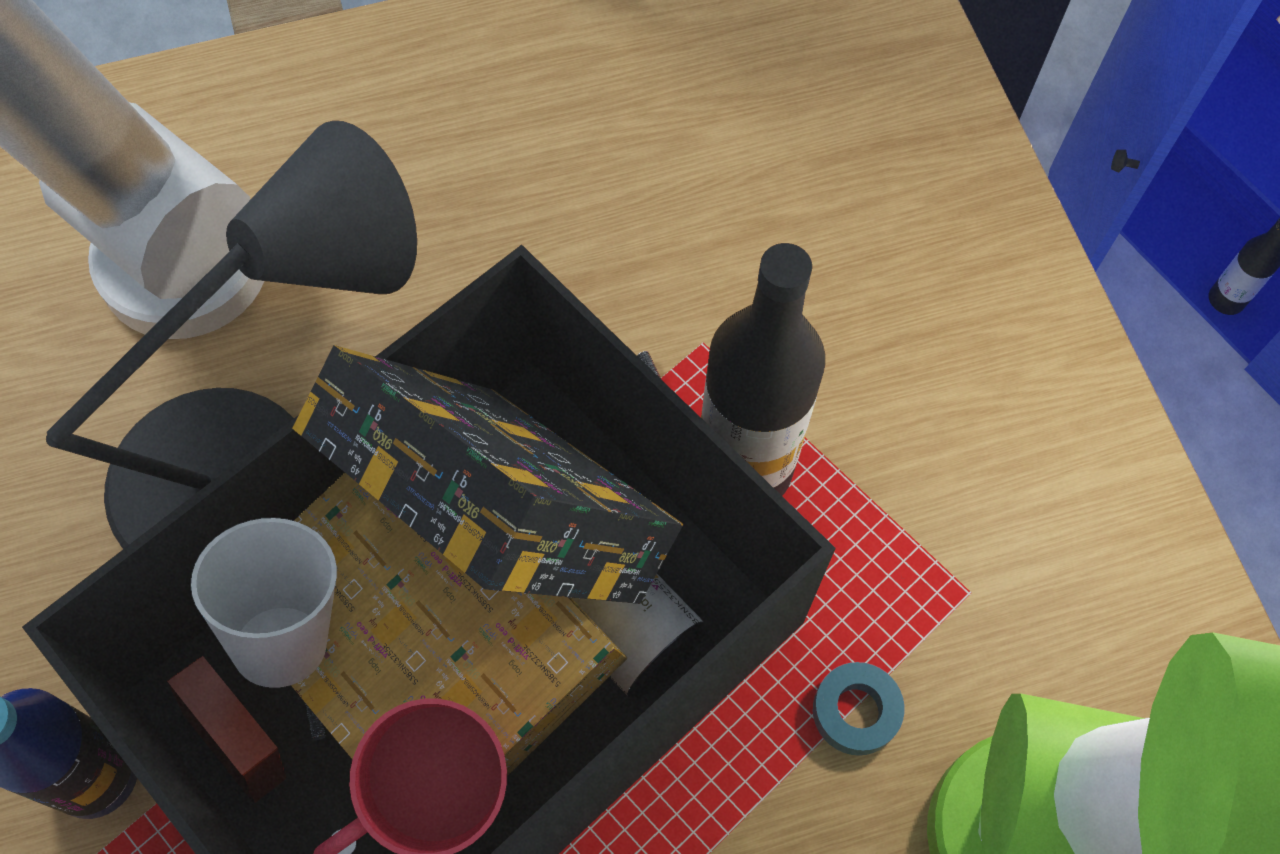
- lens-to-mug at (424, 780) distance: 85.3 centimeters
- lens-to-cup at (268, 597) distance: 89.7 centimeters
- lens-to-box at (485, 481) distance: 77.6 centimeters
- lens-to-bottle at (767, 369) distance: 85.4 centimeters
- lens-to-point (211, 357) distance: 109.6 centimeters
